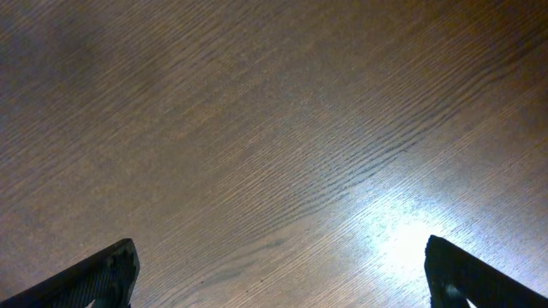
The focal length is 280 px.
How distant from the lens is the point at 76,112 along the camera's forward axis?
232 mm

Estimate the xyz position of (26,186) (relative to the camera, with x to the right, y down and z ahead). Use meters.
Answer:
(-0.210, 0.029, 0.235)

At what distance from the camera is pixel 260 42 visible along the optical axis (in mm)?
240

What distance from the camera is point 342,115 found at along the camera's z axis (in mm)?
255

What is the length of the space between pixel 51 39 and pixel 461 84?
36.2 centimetres

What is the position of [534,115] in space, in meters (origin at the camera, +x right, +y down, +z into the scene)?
(0.261, -0.037, 0.273)

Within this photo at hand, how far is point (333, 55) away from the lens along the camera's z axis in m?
0.25

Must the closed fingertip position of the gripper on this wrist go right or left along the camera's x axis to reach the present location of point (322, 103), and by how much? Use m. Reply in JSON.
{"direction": "right", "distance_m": 0.046}

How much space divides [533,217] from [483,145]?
3.93 inches

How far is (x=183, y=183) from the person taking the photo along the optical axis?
248mm

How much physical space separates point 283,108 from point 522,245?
292 millimetres

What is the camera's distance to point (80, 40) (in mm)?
225

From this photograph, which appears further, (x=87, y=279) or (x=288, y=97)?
(x=288, y=97)

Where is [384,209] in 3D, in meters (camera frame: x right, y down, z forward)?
(0.110, 0.055, 0.270)

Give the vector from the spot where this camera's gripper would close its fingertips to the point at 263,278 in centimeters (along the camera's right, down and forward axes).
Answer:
(-0.8, 8.6, 17.2)

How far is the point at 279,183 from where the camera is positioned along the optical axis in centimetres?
25.7

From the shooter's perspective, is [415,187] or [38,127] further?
[415,187]

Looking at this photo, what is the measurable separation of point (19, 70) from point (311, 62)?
0.792ft

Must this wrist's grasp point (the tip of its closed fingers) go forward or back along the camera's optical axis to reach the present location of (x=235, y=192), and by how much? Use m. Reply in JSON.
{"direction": "forward", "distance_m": 0.159}

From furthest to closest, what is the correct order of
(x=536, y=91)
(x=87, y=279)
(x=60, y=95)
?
(x=536, y=91)
(x=60, y=95)
(x=87, y=279)

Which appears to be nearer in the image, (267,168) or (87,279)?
(87,279)

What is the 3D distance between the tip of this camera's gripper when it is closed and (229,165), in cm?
16.2

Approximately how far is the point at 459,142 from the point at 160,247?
0.989ft

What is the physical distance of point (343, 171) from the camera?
261 millimetres

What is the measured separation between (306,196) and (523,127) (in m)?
0.23

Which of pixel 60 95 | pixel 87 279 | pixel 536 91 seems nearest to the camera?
pixel 87 279

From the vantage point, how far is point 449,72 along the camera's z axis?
25.9 cm
